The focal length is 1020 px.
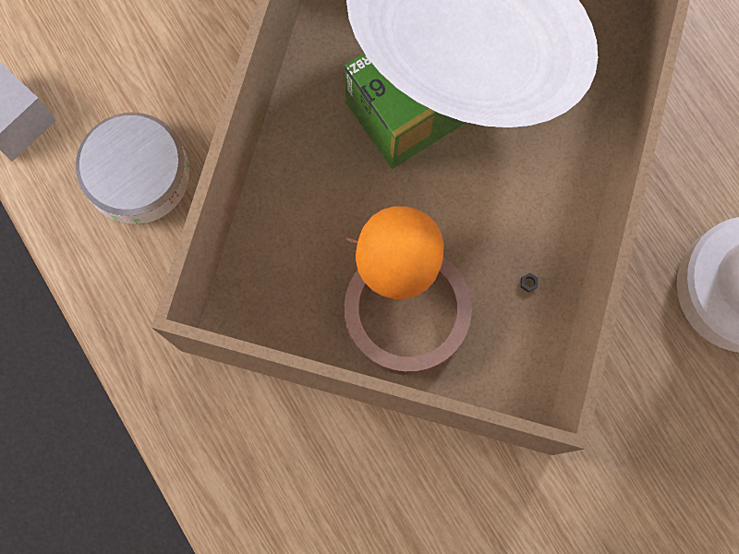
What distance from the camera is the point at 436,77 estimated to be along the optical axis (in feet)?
2.367

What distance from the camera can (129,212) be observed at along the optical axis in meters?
0.794

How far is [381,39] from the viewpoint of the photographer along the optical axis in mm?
718

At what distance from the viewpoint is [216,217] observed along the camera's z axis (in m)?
0.761

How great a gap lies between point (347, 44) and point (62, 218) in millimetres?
274

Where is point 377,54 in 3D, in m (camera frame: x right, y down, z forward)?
(0.005, -0.152, 0.699)

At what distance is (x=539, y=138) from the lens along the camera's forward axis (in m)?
0.841

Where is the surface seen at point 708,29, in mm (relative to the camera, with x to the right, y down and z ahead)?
(287, -210, 866)

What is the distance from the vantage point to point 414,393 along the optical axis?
0.680 metres

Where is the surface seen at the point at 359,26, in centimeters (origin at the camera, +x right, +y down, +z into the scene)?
(-0.7, -17.2, 70.4)

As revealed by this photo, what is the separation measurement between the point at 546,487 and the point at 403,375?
139 millimetres

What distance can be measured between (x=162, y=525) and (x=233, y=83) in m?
0.923

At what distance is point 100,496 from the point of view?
4.866 ft

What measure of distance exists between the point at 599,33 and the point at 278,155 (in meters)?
0.289

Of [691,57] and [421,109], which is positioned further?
[691,57]

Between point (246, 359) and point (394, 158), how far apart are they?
205 mm

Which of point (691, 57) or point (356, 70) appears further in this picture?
point (691, 57)

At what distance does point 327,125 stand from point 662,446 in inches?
14.54

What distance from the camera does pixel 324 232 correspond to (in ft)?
2.699

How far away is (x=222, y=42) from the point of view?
33.79 inches
